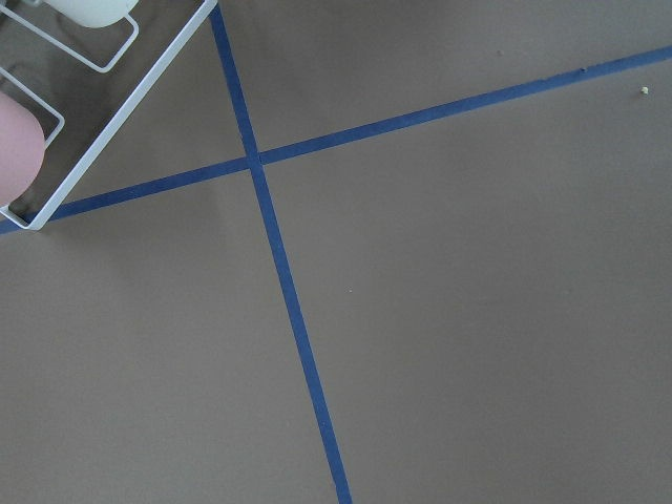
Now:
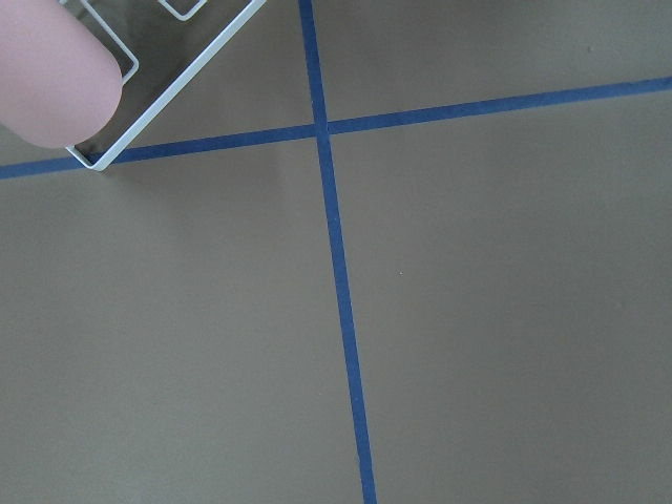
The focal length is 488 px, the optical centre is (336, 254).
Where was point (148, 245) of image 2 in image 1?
[94, 297]
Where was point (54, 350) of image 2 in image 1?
[9, 418]
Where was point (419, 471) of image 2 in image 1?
[397, 488]
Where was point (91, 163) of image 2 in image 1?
[27, 223]
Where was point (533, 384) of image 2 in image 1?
[497, 383]
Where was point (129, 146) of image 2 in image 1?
[64, 202]
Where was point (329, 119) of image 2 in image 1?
[260, 150]
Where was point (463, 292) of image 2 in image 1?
[414, 301]
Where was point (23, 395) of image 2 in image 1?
out of view
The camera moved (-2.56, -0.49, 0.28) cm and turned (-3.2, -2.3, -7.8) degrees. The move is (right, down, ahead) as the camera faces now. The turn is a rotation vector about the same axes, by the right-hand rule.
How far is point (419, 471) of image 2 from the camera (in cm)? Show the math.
In image 1: (397, 488)
Lens distortion: small
Without the rotation = (397, 488) rotated by (3.2, 2.3, 7.8) degrees = (385, 464)
Parallax in x = 385 - 419 = -34 px
Pixels from centre = 385 - 336 = 49 px
Depth = (focal length * move right - pixels from centre * move ahead) / parallax = (488 * (-2.56) - 49 * 0.28) / (-34) = (-1249.28 - 13.72) / (-34) = -1263 / (-34) = 37.1 cm
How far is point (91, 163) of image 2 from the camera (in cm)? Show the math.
In image 1: (27, 223)
Lens distortion: small
Without the rotation = (27, 223) rotated by (3.2, 2.3, 7.8) degrees = (60, 157)
Parallax in x = 60 - 91 = -31 px
Pixels from centre = 60 - 336 = -276 px
Depth = (focal length * move right - pixels from centre * move ahead) / parallax = (488 * (-2.56) - (-276) * 0.28) / (-31) = (-1249.28 - (-77.28)) / (-31) = -1172 / (-31) = 37.8 cm
